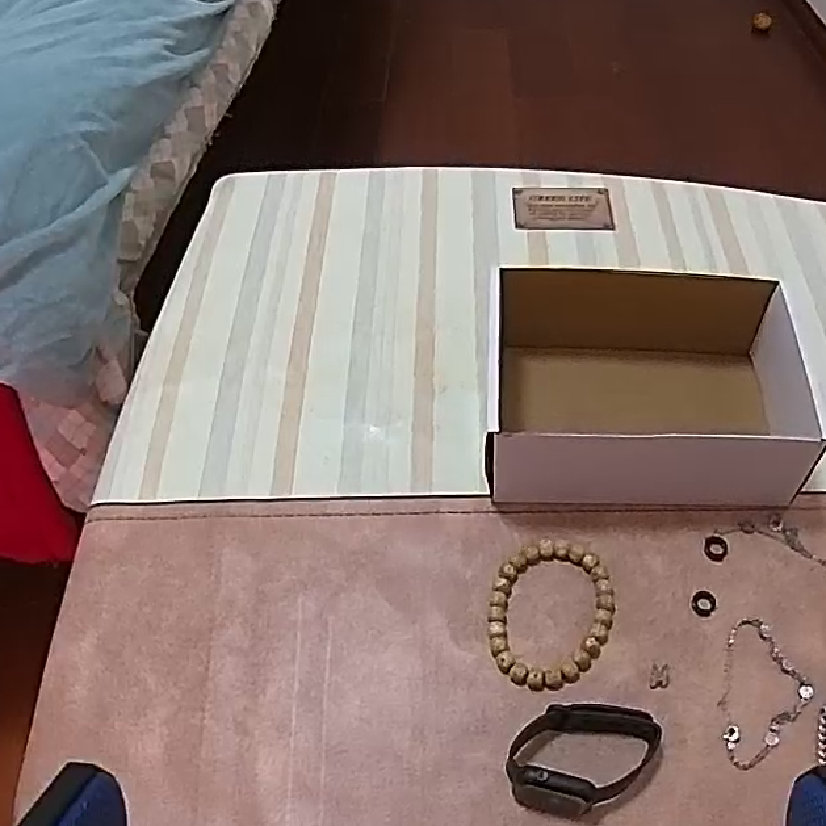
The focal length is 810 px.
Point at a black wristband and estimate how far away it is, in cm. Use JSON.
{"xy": [544, 789], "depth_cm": 38.1}
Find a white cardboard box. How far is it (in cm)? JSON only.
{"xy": [630, 386], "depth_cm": 49.3}
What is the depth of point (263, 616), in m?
0.431
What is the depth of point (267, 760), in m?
0.393
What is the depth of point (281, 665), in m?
0.417
